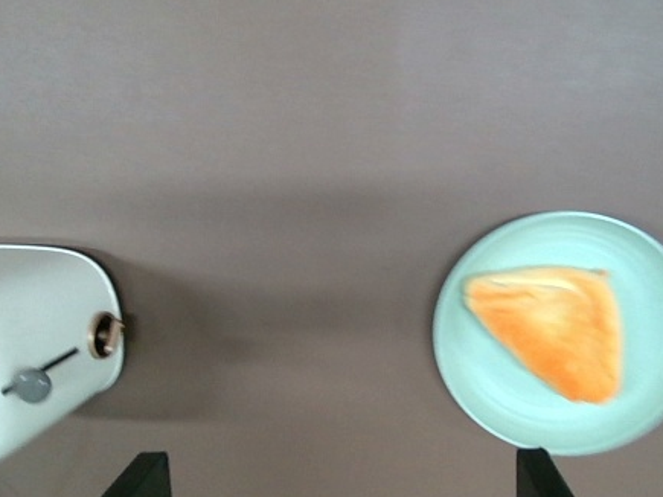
### How long is a straight line from the fingertips to the plate at x=493, y=387 (cm)? Roughly is fine.
35 centimetres

